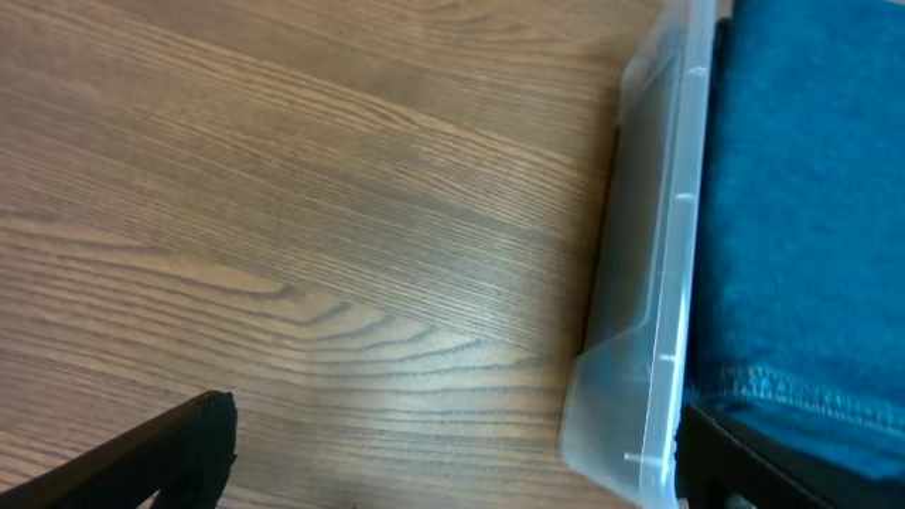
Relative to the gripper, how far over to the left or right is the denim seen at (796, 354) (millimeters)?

156 mm to the right

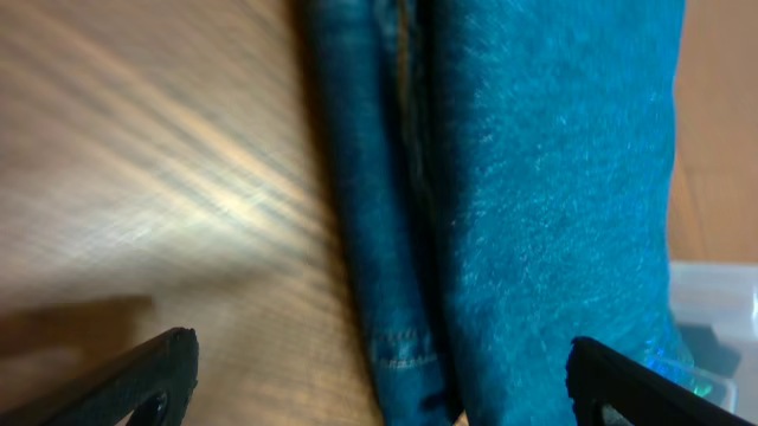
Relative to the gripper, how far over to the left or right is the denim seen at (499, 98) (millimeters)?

35 mm to the right

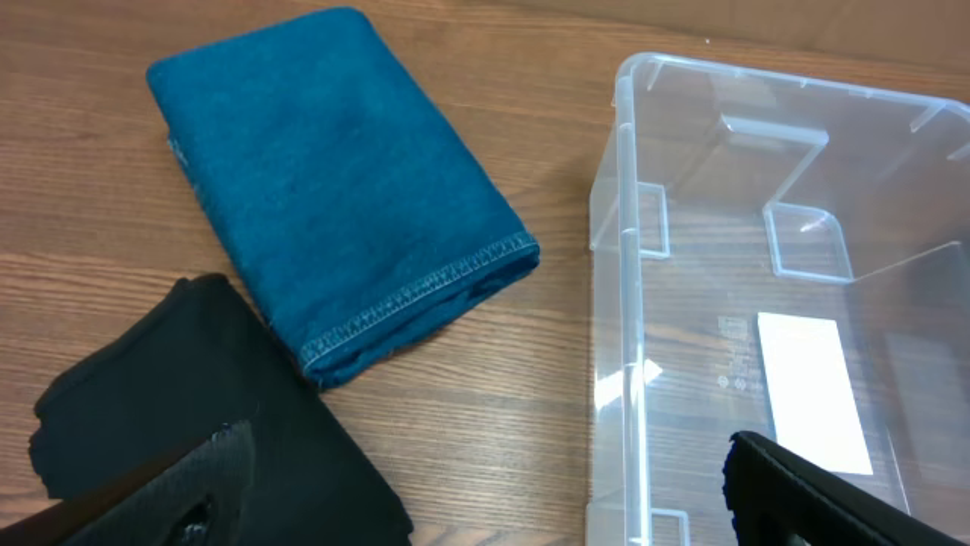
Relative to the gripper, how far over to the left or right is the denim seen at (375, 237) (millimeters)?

79 mm to the left

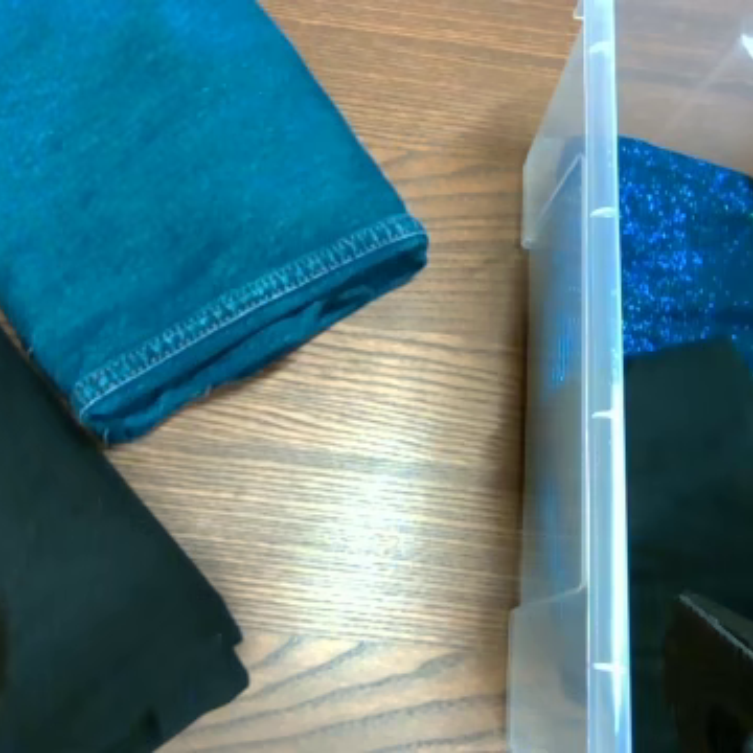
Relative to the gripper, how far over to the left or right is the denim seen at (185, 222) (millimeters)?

69 mm to the left

